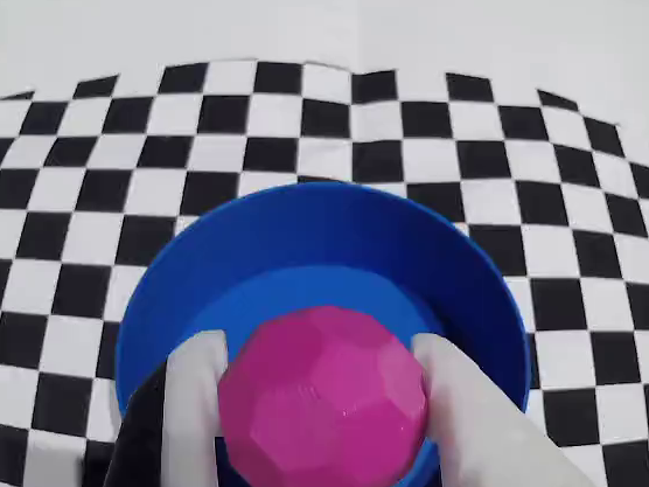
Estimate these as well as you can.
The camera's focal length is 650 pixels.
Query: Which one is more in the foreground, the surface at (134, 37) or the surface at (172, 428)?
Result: The surface at (172, 428).
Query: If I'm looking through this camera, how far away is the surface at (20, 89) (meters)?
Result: About 0.254 m.
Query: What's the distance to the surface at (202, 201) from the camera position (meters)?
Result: About 0.222 m.
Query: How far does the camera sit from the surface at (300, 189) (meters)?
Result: About 0.176 m.
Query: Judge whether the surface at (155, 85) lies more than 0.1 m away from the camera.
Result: Yes.
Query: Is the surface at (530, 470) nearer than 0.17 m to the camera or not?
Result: Yes.
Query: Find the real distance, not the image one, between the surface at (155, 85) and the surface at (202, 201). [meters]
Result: About 0.068 m.
